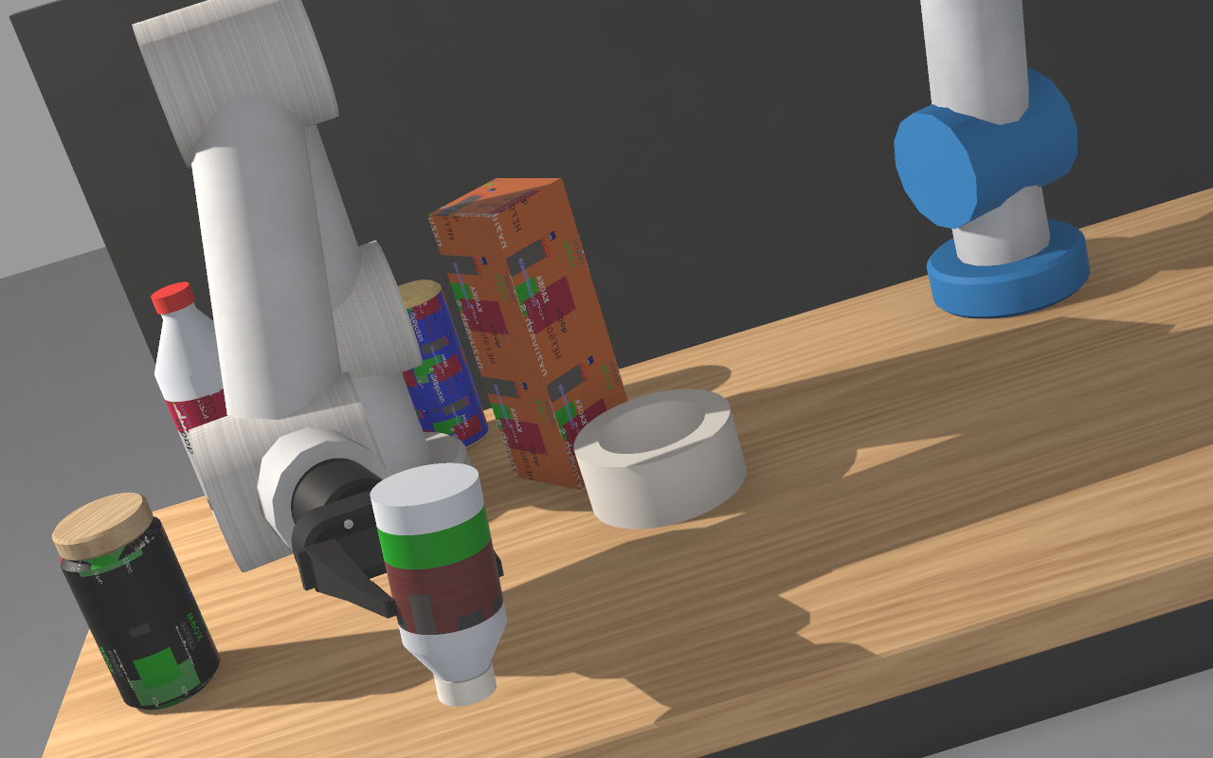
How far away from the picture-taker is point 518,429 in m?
1.15

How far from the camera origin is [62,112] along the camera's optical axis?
1485mm

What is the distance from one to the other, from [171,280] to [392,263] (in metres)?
0.22

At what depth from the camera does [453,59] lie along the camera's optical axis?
151.0 cm

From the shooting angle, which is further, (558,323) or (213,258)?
(558,323)

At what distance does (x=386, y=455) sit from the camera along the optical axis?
1.13m

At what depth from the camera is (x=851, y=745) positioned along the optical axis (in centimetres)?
185.0

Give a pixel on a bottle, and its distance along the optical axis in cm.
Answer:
(443,575), 75.0 cm

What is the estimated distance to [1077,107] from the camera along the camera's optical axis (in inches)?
63.06

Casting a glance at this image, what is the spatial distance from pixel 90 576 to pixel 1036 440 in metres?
0.60

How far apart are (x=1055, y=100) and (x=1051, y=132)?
2.5 centimetres

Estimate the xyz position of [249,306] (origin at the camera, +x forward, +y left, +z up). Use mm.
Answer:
(966, 219, 44)

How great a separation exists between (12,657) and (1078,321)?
2205mm

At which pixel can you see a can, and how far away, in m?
(442, 369), 1.224 m

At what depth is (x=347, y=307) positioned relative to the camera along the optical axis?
1.09m

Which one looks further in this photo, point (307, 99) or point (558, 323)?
point (558, 323)

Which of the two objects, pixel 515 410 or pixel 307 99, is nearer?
pixel 307 99

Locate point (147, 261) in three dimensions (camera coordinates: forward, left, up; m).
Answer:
(1.545, 0.451, 0.116)

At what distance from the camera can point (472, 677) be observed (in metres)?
0.78
